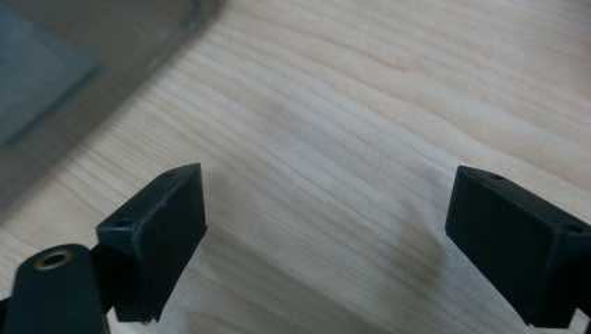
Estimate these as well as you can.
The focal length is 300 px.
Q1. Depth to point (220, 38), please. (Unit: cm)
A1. ~14.4 centimetres

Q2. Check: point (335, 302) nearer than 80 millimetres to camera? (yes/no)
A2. no

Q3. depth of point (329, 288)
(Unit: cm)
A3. ~9.8 centimetres

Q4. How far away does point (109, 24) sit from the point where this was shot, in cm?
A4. ~14.9 centimetres

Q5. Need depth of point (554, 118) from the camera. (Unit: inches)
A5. ~4.9 inches

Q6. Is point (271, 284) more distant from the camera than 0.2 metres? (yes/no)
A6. no

